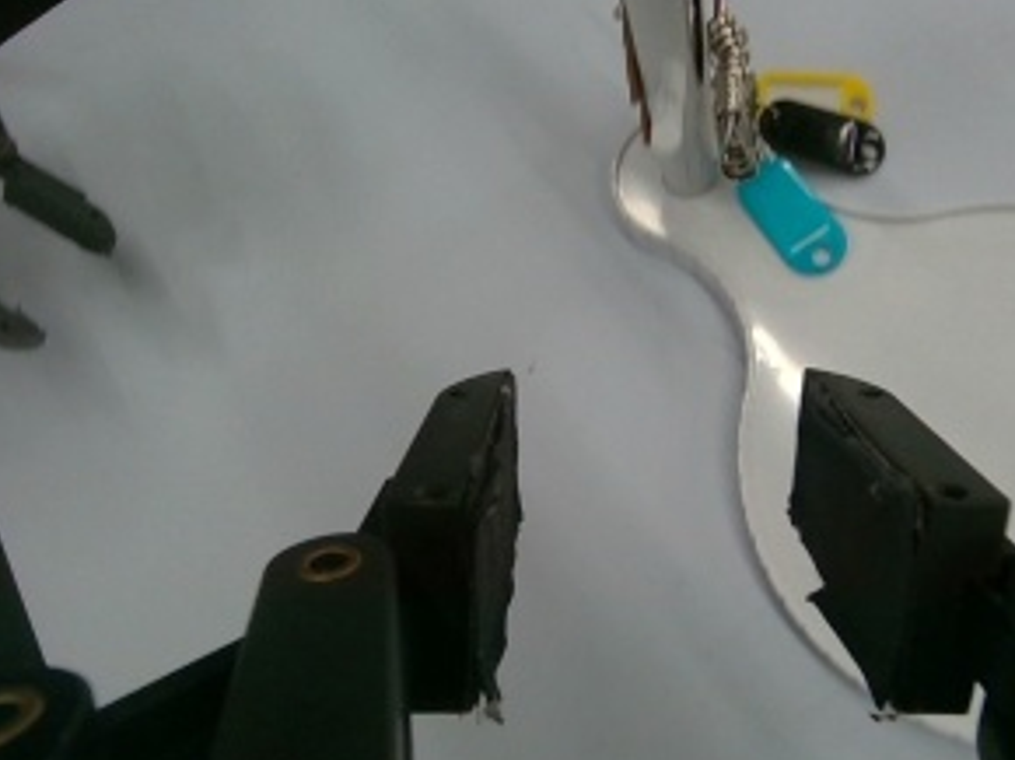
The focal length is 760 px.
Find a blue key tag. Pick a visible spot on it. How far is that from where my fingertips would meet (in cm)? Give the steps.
Where the fingertips would meet: pixel (653, 432), depth ≈ 11.2 cm
Blue key tag: pixel (796, 215), depth ≈ 26.5 cm
Forward = object depth − fingertip depth = 26.5 − 11.2 = 15.3 cm
Right of the fingertips ≈ 6.2 cm
Down from the fingertips ≈ -6.7 cm
Total distance = √(forward² + right² + down²) = √(15.3² + 6.2² + (-6.7)²) = 17.8 cm
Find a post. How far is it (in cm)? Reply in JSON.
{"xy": [666, 61], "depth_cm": 20.9}
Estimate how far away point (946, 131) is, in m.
0.275
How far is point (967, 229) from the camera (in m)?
0.253
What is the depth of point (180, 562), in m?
0.297
